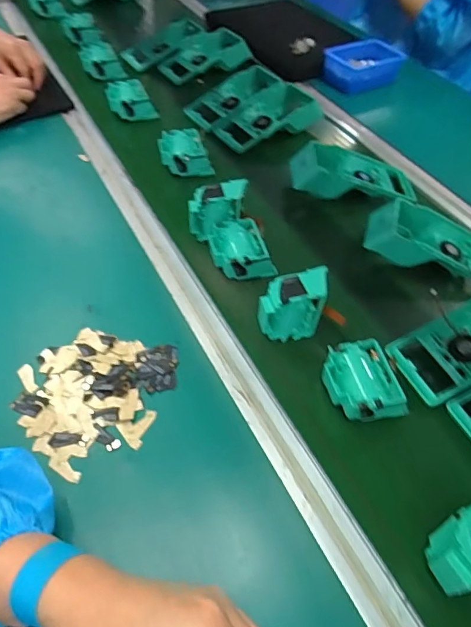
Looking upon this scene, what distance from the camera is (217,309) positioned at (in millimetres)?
545

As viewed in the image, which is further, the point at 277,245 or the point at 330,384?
the point at 277,245

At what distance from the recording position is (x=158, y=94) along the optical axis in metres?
0.885

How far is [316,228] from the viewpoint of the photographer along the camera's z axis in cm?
66.2

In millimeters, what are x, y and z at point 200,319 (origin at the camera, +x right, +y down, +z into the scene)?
(-41, 7, 522)

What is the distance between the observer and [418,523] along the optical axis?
0.418 metres

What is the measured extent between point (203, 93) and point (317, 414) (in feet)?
2.171

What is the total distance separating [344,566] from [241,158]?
2.023 feet

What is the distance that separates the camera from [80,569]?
25.8cm

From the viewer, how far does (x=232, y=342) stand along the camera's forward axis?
20.18 inches

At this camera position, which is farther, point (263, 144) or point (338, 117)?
point (338, 117)

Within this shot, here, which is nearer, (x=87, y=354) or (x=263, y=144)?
(x=87, y=354)

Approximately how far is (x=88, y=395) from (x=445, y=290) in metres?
0.469

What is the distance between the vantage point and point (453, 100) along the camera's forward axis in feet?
3.198

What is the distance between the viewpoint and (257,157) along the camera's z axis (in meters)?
0.760

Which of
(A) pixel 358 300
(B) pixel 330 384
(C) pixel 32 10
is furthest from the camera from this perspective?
(C) pixel 32 10

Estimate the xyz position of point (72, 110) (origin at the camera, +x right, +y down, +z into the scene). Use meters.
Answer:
(-0.293, -0.366, 0.800)

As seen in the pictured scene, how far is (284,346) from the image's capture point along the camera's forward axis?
1.671 feet

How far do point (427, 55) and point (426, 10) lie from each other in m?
0.095

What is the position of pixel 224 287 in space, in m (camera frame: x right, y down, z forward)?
(-0.014, -0.033, 0.563)

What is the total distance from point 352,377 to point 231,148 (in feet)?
1.580

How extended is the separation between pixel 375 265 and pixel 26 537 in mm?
505

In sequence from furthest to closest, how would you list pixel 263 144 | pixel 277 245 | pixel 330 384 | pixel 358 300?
1. pixel 263 144
2. pixel 277 245
3. pixel 358 300
4. pixel 330 384
